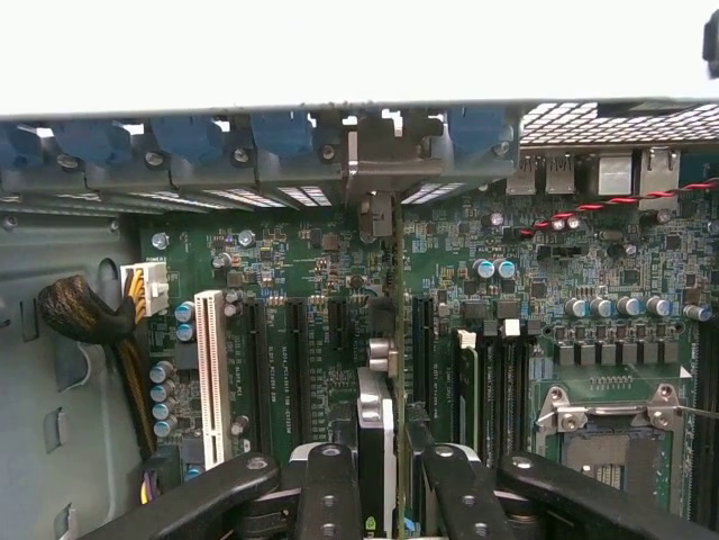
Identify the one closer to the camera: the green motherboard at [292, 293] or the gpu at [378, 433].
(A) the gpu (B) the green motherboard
A
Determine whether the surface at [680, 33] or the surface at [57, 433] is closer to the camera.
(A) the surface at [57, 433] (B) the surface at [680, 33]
B
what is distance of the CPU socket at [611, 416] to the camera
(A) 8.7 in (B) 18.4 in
A
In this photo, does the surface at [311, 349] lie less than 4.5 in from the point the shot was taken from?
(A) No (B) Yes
A
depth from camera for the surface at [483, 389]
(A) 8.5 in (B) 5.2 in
A
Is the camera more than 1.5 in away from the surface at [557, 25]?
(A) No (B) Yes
B
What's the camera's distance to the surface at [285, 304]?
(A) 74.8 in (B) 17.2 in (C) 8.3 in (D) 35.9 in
C
